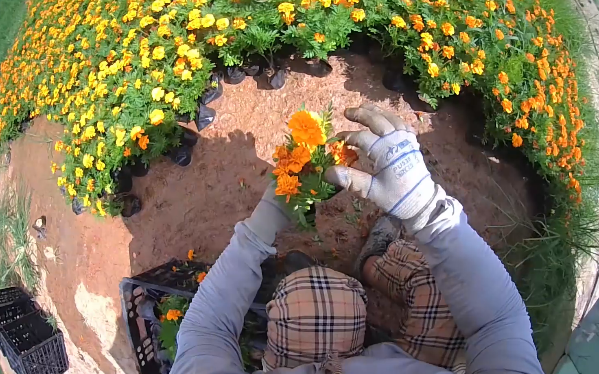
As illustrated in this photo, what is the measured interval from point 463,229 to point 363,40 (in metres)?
0.740

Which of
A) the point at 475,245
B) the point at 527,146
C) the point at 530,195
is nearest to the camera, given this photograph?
the point at 475,245

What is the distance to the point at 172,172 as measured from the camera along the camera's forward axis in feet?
2.604

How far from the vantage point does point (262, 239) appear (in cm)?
35.4

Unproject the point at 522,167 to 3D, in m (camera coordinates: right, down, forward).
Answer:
(0.912, -0.097, 0.722)

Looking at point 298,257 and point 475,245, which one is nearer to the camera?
point 475,245

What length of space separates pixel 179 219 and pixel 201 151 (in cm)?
24.1

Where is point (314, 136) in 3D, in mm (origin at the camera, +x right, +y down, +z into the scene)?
(15, -50, 248)

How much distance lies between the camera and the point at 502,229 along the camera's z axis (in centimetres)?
69.7

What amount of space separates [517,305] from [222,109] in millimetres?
891

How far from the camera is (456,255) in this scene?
0.229 metres

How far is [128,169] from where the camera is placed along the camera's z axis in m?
0.731

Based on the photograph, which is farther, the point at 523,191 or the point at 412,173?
the point at 523,191

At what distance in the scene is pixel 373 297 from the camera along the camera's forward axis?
28.79 inches

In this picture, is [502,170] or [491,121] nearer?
[491,121]

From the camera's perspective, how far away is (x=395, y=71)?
2.267 feet

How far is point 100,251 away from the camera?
0.808m

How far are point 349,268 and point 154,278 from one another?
1.891 feet

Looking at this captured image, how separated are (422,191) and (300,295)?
0.645 feet

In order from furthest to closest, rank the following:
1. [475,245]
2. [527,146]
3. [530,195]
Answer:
[530,195] → [527,146] → [475,245]

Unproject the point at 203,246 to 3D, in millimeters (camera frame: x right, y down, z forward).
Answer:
(-315, 191, 765)

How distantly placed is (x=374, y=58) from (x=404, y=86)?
13.6 centimetres

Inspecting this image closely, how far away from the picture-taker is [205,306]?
12.43 inches
